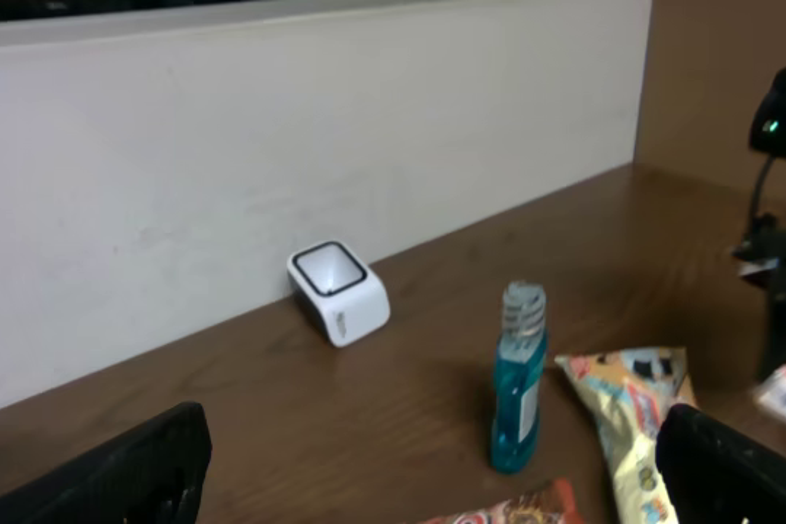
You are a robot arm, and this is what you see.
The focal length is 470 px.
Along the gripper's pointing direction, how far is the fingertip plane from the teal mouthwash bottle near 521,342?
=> 22.9 centimetres
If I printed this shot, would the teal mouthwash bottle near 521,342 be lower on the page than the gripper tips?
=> no
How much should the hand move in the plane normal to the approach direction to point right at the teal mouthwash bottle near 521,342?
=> right: 7.1 centimetres; down: 14.3 centimetres
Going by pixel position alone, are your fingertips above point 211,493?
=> yes
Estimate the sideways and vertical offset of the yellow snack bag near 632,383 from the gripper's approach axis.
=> right: 18.8 centimetres; down: 21.9 centimetres
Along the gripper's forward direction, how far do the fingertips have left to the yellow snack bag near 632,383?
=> 27.1 centimetres
